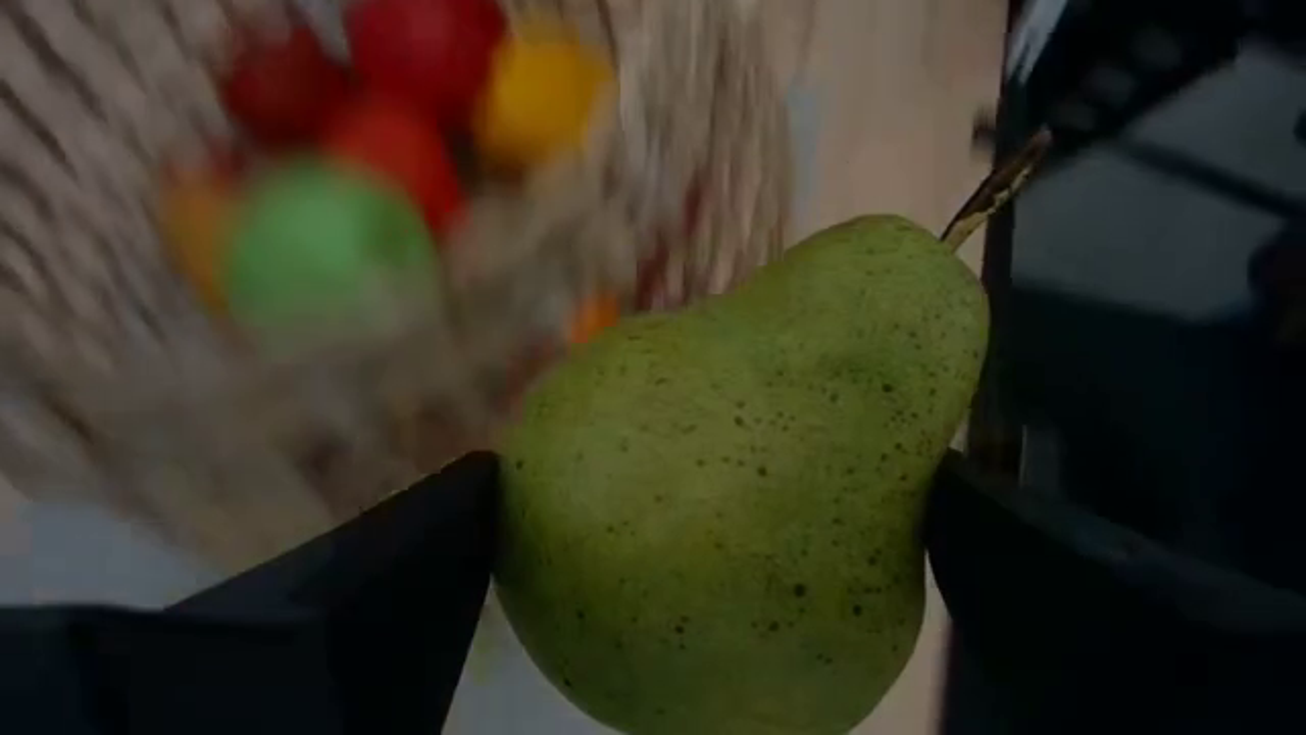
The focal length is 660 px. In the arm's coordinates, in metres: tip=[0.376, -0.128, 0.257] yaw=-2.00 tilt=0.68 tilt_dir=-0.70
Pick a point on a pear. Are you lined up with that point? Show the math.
Pear: pixel (733, 474)
Where the gripper would land, going straight down: (719, 489)
Gap right in the picture ~ -0.006 m (measured in the arm's xy plane; from this camera angle, the point appears right of the landing spot)
Gap up in the picture ~ -0.002 m
Picture right, in the arm's axes = (cos(yaw), sin(yaw)) = (cos(-2.00), sin(-2.00)) = (-0.416, -0.909)
Picture up, in the arm's axes = (-sin(yaw), cos(yaw)) = (0.909, -0.416)
Move = gap right * picture right + gap up * picture up = -0.006 * (-0.416, -0.909) + (-0.002) * (0.909, -0.416) = (0.001, 0.006) m
New position = tip + move = (0.376, -0.128) + (0.001, 0.006) = (0.377, -0.122) m
Distance to move = sqrt(0.001**2 + 0.006**2) = 0.006 m
Lined up (within 0.02 m)? 0.006 < 0.02, so yes
